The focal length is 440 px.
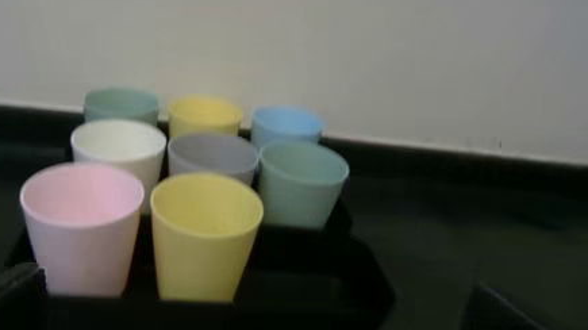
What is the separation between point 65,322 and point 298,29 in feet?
1.18

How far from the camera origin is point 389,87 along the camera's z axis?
1.733ft

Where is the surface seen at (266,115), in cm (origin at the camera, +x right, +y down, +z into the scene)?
(-3.0, -5.3, 47.4)

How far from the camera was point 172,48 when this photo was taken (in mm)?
455

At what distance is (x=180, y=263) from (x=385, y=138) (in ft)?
1.17

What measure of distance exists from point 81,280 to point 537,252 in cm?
45.7

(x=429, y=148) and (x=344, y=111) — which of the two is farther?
(x=429, y=148)

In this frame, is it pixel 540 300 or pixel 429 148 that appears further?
pixel 429 148

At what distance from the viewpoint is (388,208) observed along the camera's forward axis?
1.705 ft

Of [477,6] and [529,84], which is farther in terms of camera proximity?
[529,84]

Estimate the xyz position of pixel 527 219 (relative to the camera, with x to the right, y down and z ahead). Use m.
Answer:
(0.278, 0.066, 0.568)

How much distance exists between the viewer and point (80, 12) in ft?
1.38

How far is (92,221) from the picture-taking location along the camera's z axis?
29.9 cm

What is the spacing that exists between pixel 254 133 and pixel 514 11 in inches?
12.68

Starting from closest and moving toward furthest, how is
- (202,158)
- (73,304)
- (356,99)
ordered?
(73,304), (202,158), (356,99)

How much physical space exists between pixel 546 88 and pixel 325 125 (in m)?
0.27

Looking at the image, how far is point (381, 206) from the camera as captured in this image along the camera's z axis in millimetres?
520

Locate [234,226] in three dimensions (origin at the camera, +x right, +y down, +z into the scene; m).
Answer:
(-0.043, 0.044, 0.311)

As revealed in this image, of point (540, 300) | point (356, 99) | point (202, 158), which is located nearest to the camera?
point (202, 158)

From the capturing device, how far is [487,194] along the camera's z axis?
1.993 ft

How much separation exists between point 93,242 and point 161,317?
63mm

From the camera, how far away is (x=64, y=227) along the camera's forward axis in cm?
23.2

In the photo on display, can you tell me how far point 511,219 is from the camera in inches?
22.01
